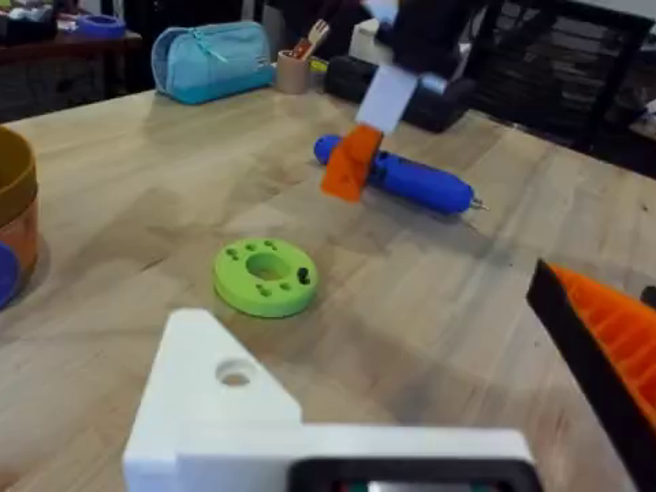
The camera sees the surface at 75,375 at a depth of 32 cm.
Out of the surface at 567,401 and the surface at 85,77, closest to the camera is the surface at 567,401.
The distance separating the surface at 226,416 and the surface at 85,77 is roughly 300 cm.
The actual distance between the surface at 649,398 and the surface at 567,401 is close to 31 cm.
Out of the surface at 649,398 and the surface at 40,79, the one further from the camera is the surface at 40,79.
